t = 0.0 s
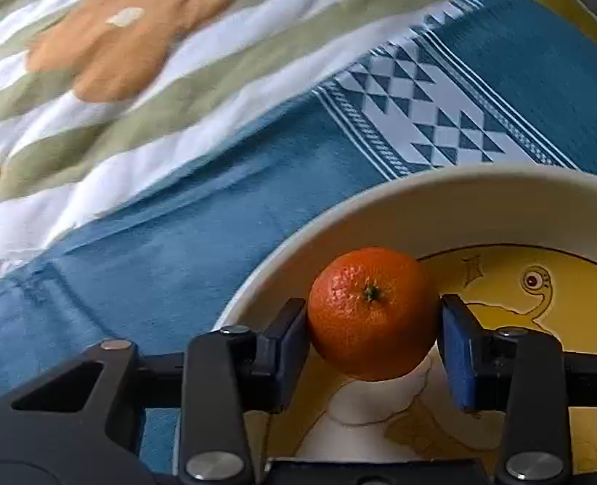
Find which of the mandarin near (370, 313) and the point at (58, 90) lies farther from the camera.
the point at (58, 90)
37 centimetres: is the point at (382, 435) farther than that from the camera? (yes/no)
no
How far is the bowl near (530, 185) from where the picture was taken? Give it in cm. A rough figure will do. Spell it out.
eighteen centimetres
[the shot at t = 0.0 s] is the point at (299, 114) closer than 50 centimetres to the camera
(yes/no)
yes
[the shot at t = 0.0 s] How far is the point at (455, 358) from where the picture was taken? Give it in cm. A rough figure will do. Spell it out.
eleven centimetres
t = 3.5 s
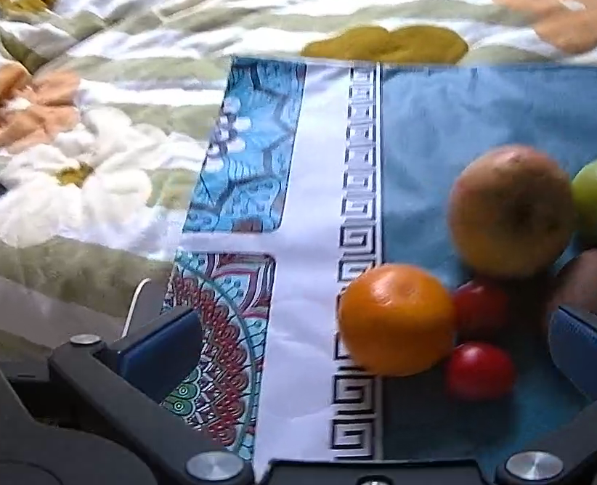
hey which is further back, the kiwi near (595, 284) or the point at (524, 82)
the point at (524, 82)
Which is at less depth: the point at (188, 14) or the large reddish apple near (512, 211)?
the large reddish apple near (512, 211)
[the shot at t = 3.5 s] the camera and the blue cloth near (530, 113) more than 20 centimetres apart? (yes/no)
yes
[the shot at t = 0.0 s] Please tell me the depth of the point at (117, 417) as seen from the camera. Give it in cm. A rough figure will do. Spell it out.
eight centimetres
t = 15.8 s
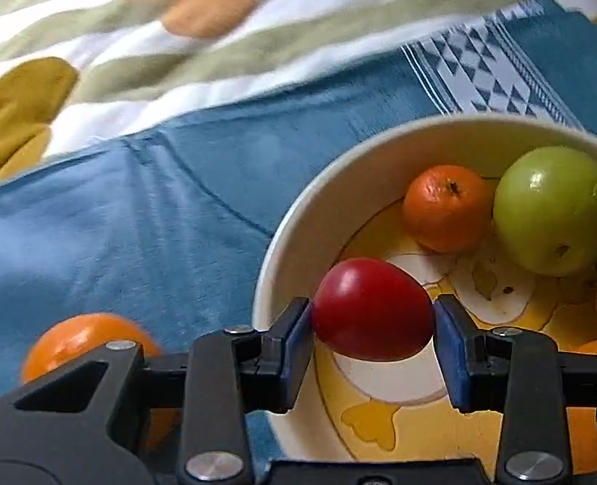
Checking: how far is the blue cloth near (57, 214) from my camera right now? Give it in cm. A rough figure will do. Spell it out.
twenty-seven centimetres
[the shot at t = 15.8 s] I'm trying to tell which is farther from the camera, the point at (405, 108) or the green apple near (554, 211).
the point at (405, 108)
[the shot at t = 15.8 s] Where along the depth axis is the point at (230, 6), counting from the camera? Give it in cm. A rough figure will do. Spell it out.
sixty-five centimetres
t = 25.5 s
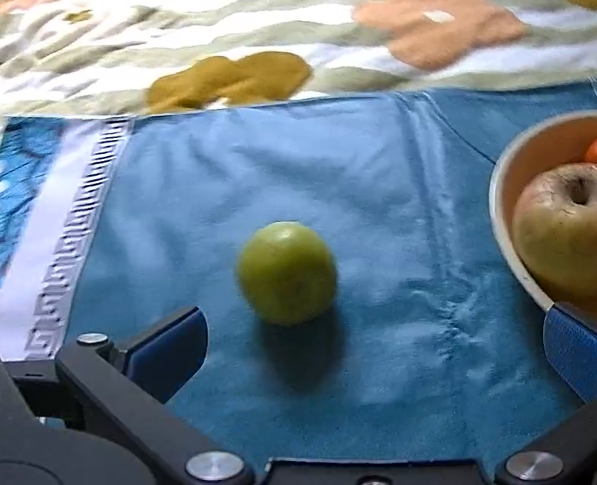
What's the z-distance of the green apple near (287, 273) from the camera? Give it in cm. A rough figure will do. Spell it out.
twenty-seven centimetres
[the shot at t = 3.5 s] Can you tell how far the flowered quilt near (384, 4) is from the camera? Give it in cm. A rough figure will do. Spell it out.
eighty-seven centimetres
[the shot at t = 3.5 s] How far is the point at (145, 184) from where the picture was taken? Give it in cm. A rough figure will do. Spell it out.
sixty-seven centimetres
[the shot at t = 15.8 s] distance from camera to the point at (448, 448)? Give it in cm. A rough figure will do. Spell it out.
nineteen centimetres
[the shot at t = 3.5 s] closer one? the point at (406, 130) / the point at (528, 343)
the point at (528, 343)
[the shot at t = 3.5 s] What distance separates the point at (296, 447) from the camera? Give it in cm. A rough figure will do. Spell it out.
twenty-six centimetres
